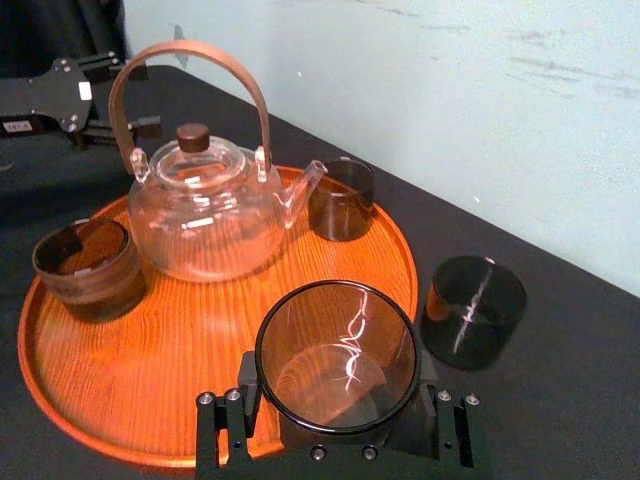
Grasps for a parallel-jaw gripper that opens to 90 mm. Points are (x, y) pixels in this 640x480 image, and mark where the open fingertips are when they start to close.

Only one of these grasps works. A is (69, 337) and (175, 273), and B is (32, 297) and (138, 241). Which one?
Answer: B

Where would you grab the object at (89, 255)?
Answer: [[35, 297], [150, 249]]

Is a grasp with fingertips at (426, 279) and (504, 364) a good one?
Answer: Yes

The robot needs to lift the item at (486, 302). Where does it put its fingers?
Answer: [[414, 291], [528, 337]]

